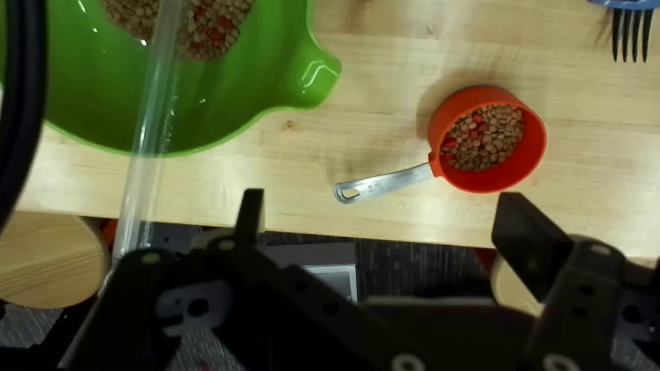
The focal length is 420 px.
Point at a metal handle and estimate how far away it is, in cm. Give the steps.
Location: (365, 192)
Edge pixels: (335, 195), (432, 173)
Apparent size = √((432 − 335)² + (195 − 173)²) = 99 px
Actual size ≈ 7.5 cm
Depth = focal length × actual size ÷ apparent size = 420 × 7.5 ÷ 99 = 31.8 cm
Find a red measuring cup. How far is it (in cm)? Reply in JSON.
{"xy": [500, 177], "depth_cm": 32.0}
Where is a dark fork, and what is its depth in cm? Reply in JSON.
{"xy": [634, 16], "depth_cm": 27.4}
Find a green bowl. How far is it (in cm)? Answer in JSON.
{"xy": [276, 73], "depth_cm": 24.6}
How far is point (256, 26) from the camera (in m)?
0.281
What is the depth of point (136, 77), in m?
0.292
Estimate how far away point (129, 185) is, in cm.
24.5
